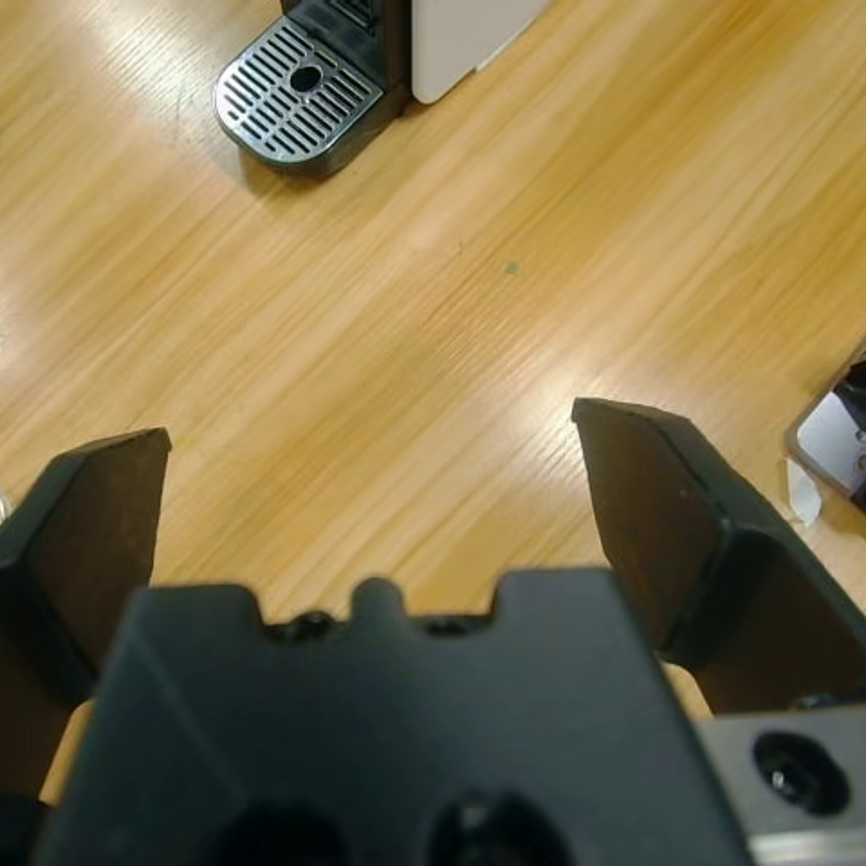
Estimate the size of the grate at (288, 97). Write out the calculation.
Physical span ≈ 7.5 cm
Opposite edges: (243, 145), (332, 53)
Span in the image = √((332 − 243)² + (145 − 53)²) = 128 px
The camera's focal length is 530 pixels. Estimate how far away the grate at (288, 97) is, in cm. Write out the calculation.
Depth = focal length × physical span / span in the image = 530 × 7.5 / 128 = 31.1 cm
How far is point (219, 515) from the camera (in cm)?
29.4
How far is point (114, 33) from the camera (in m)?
0.349
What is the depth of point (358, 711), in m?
0.046
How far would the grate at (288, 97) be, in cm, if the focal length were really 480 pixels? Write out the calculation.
Depth = focal length × physical span / span in the image = 480 × 7.5 / 128 = 28.1 cm
